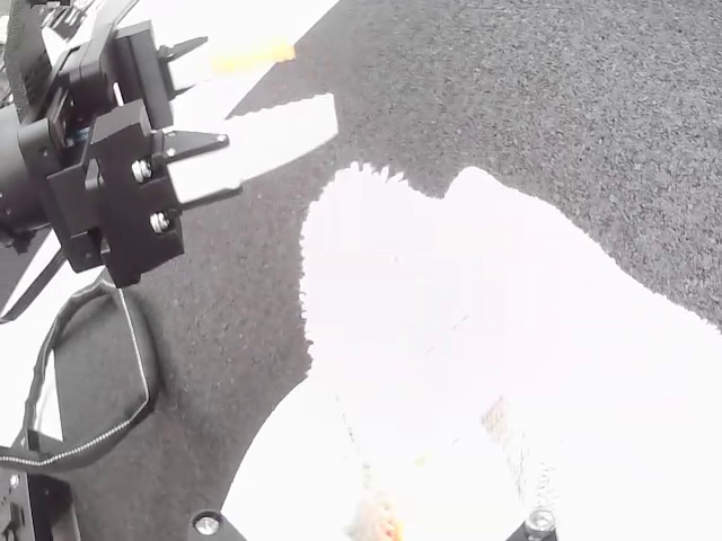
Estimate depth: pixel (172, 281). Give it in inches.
15.8 in
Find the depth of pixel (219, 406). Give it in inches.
12.5 in
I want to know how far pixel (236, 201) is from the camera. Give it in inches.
15.4 in
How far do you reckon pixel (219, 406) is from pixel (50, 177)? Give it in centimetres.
17.5 cm
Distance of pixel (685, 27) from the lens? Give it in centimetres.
23.2 cm
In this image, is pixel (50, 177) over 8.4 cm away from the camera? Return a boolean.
true
